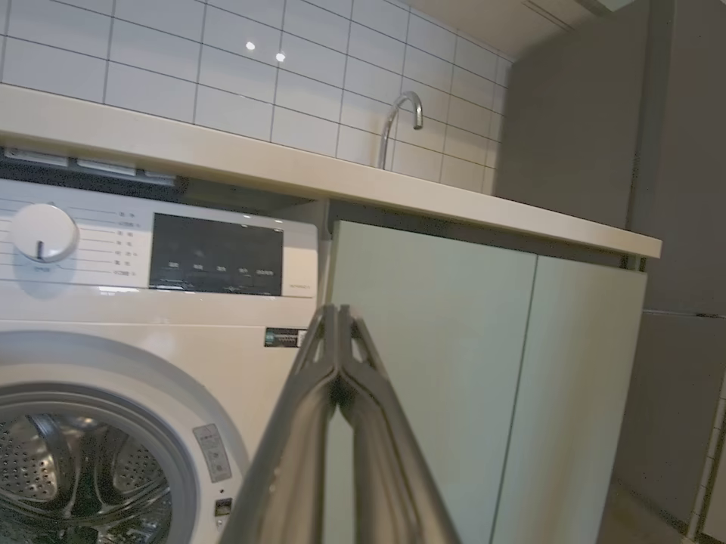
Nearer to camera: the spot at (230, 164), or the machine at (82, 302)?
Answer: the machine at (82, 302)
Nearer to camera: the spot at (418, 260), or the spot at (508, 341)?
Answer: the spot at (418, 260)
Nearer to camera: the spot at (156, 134), or the spot at (578, 511)?
Answer: the spot at (156, 134)
Range to the spot at (228, 317)?
Answer: Maybe 419 mm.
Are the camera and the spot at (187, 474) separated by more than 900 mm? (Y/N)
Answer: N
how far is it the spot at (578, 511) to the spot at (508, 341)
Answer: Estimated: 448 mm.
